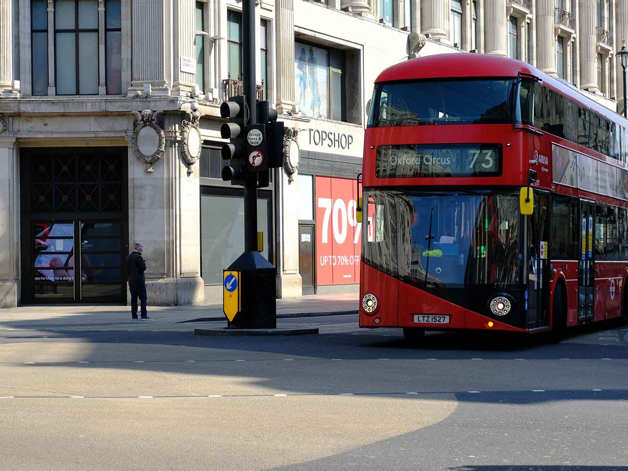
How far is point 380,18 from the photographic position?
136 ft

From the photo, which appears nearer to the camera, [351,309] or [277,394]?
[277,394]

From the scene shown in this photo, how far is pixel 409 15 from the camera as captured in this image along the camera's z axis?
43532 millimetres

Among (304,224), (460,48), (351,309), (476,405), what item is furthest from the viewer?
(460,48)

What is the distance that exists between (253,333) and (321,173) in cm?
1914

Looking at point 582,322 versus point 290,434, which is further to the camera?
point 582,322

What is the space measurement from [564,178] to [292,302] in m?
15.3

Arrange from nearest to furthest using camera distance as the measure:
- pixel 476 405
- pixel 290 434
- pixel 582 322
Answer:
pixel 290 434, pixel 476 405, pixel 582 322

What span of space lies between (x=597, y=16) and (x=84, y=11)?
123 feet

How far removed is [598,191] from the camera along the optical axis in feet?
65.9

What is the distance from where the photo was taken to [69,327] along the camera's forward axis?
22437mm

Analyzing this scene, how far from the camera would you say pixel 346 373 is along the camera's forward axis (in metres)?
12.8

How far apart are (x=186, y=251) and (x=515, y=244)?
15994 millimetres

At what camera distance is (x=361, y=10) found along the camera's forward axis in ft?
130

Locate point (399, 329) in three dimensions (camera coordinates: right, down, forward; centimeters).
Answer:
(161, 177, 2094)

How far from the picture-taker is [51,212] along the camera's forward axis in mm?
30483

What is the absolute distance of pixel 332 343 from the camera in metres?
17.3

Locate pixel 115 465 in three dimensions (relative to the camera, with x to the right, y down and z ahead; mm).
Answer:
(-1270, 1471, 7140)

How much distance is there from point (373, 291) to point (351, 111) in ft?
80.4

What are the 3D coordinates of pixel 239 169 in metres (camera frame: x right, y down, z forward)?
(-1.23, -1.08, 18.33)

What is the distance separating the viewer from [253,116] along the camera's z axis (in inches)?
733

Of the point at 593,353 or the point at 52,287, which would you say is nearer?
the point at 593,353

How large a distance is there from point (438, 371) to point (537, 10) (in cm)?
4258
